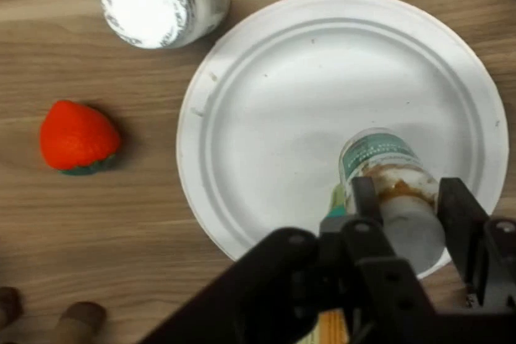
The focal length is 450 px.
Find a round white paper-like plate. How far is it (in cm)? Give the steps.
Location: (311, 78)
Edges: (175, 144), (495, 85)
Span in the image = √((495 - 175)² + (144 - 85)²) = 325 px
True span ≈ 20.8 cm
Distance from the camera = focal length · true span / span in the image = 450 · 20.8 / 325 = 28.8 cm
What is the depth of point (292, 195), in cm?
33.3
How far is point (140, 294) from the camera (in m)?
0.369
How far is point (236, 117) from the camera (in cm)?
31.1
